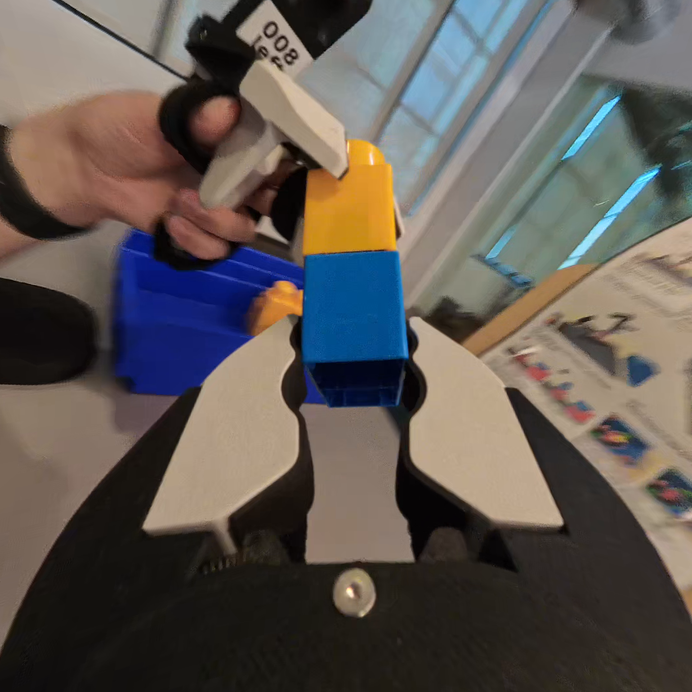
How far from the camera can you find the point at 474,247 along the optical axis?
11.618ft

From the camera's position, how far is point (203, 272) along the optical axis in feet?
1.660

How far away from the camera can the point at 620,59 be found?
8.381 feet

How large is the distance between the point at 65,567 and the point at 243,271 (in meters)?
0.509

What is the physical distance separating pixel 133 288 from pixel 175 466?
396 mm

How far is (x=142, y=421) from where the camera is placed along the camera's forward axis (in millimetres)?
346

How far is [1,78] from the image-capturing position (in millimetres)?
1935

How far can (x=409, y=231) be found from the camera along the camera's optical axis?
140.85 inches

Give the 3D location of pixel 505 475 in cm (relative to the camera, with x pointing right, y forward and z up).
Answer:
(3.1, 7.0, -2.5)

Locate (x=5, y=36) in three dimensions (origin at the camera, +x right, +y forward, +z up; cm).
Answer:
(-169.3, 184.6, 154.8)

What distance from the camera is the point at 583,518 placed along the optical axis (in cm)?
6.3

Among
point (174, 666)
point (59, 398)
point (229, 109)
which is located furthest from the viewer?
point (59, 398)

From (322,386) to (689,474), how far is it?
386 millimetres

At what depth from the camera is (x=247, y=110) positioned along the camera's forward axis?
145 mm

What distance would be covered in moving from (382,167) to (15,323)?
371 millimetres

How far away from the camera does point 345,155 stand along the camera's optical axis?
12.2 cm

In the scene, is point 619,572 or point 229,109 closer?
point 619,572

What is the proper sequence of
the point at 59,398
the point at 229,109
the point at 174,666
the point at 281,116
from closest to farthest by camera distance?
the point at 174,666
the point at 281,116
the point at 229,109
the point at 59,398

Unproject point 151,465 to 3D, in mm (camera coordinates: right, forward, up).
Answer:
(-39, 75, -24)

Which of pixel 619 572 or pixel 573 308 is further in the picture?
pixel 573 308

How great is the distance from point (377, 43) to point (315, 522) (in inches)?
125.86

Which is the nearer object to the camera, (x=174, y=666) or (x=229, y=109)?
(x=174, y=666)

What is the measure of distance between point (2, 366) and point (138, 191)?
21.2 cm
